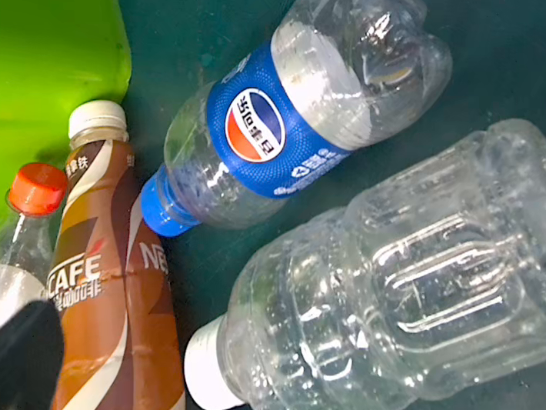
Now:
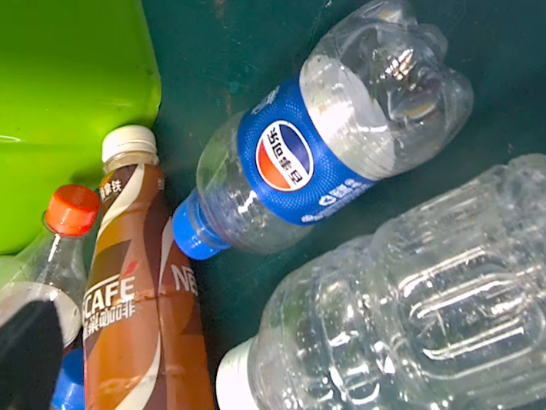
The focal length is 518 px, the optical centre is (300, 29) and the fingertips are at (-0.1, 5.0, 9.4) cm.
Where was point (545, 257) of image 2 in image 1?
[525, 224]
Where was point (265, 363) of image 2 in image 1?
[234, 340]
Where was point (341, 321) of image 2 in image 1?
[313, 296]
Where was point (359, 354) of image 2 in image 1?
[331, 329]
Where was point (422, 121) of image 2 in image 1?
[398, 87]
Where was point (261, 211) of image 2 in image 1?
[232, 185]
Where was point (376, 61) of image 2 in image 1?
[351, 25]
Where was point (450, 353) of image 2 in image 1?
[426, 325]
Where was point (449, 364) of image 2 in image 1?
[424, 336]
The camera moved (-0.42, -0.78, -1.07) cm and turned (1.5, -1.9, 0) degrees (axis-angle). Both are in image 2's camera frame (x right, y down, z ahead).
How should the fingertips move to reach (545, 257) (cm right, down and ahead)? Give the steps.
Same point in image 1: (525, 224)
Lens distortion: small, but non-square pixels can throw off triangulation
Depth ≈ 14.7 cm
Right of the camera ≈ 7.0 cm
Down from the camera ≈ 6.1 cm
Offset = (right, down, depth) − fingertips = (7.0, 6.1, 14.7) − (-0.1, 5.0, 9.4) = (7.1, 1.1, 5.3) cm
Between the fingers? no
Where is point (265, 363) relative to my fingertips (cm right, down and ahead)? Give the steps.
Same point in image 1: (234, 340)
Lens distortion: small
Without the rotation = (234, 340) rotated by (-1.5, 1.9, 0) degrees = (250, 358)
Shift in x = 250 − 265 = -15 px
Pixels from centre = 250 − 300 = -50 px
Depth = (focal length × move right − pixels from centre × move ahead) / shift = (518 × (-0.42) − (-50) × (-1.07)) / (-15) = (-217.56 − 53.5) / (-15) = -271.06 / (-15) = 18.1 cm
Right of the camera ≈ -1.2 cm
Down from the camera ≈ 11.0 cm
Offset = (right, down, depth) − fingertips = (-1.2, 11.0, 18.1) − (-0.1, 5.0, 9.4) = (-1.1, 6.0, 8.7) cm
Between the fingers? no
